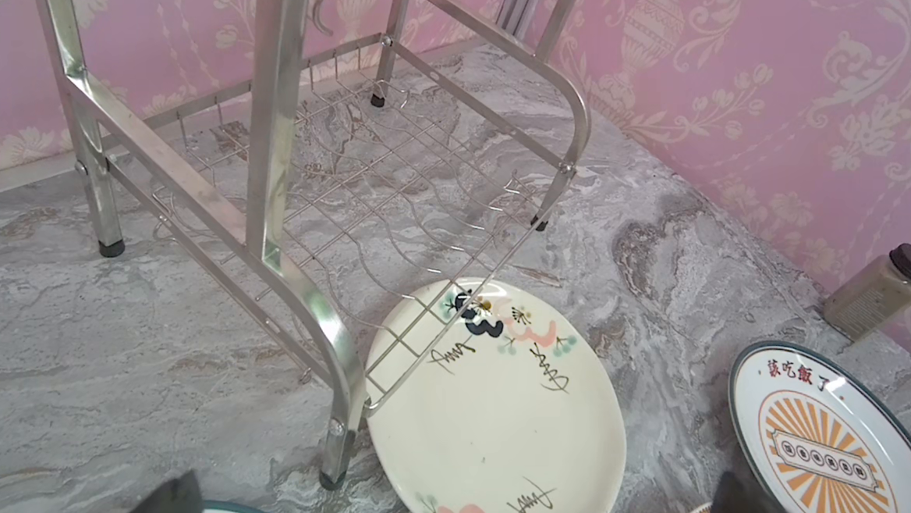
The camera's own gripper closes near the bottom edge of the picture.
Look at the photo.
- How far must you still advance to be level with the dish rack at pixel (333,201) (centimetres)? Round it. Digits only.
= 38
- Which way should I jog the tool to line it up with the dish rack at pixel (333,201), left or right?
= left
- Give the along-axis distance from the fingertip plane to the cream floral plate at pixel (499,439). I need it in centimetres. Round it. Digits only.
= 21
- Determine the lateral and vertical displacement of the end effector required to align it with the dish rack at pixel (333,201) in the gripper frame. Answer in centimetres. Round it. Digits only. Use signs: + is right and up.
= [-11, -13]
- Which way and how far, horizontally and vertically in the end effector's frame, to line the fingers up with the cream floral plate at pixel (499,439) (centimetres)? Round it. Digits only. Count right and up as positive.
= [4, -23]
